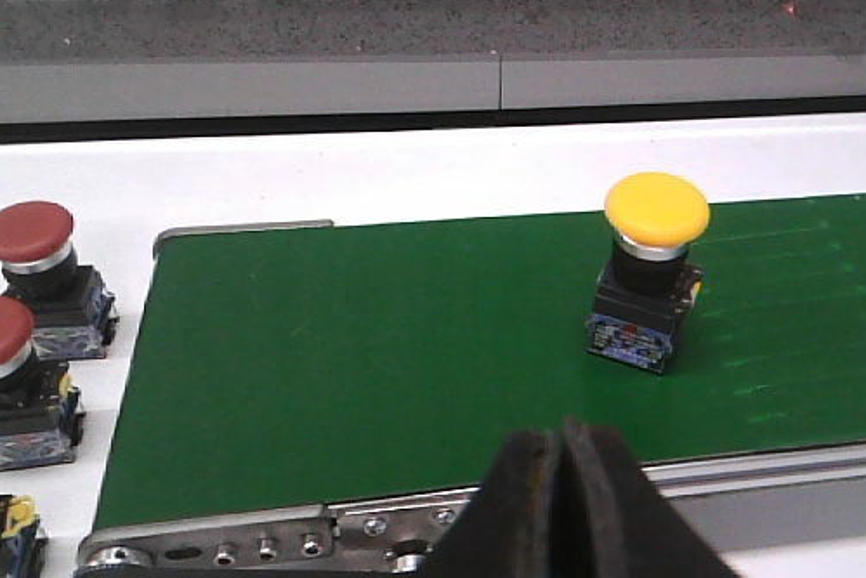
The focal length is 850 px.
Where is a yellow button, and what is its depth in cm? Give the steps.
Location: (655, 207)
Opposite edges: (606, 210), (708, 210)
Apparent size = 708 - 606 = 102 px
Physical size: about 3.6 cm
Depth = focal length * physical size / apparent size = 850 * 3.6 / 102 = 30.0 cm
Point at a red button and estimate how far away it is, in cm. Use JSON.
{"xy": [35, 228], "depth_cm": 37.9}
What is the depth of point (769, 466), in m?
0.325
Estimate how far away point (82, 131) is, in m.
0.557
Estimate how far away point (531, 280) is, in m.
0.383
